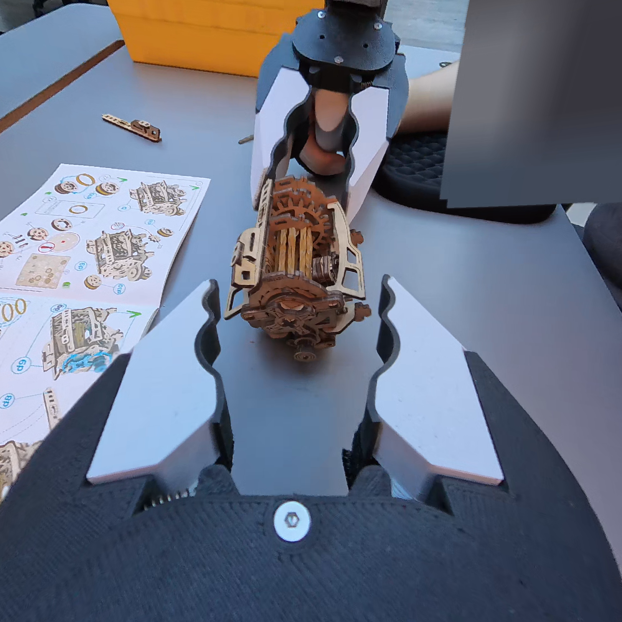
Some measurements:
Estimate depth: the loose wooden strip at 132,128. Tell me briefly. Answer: The loose wooden strip at 132,128 has a depth from the camera of 12.8 in.
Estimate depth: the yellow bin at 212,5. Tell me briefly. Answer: The yellow bin at 212,5 has a depth from the camera of 14.4 in.
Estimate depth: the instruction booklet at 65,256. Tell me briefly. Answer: The instruction booklet at 65,256 has a depth from the camera of 8.6 in.
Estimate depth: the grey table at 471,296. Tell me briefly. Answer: The grey table at 471,296 has a depth from the camera of 9.6 in.
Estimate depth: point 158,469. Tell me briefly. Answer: Point 158,469 has a depth from the camera of 2.4 in.
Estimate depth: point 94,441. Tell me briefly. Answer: Point 94,441 has a depth from the camera of 2.6 in.
